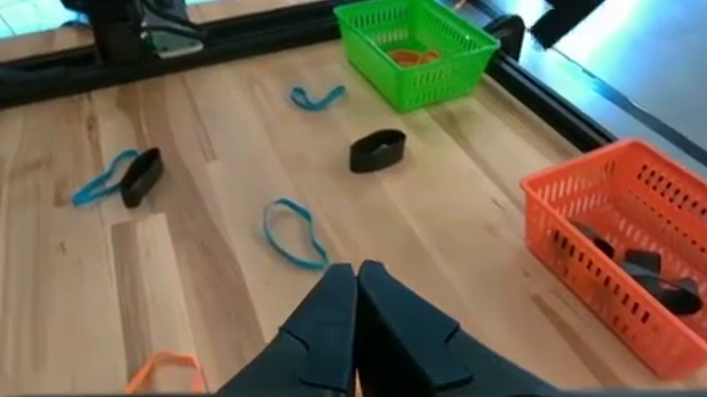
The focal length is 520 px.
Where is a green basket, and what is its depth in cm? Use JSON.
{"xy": [398, 21], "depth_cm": 60.4}
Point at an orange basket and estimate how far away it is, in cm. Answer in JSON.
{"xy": [618, 189], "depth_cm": 39.8}
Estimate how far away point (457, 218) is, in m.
0.411
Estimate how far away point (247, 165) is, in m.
0.467
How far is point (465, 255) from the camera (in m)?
0.384
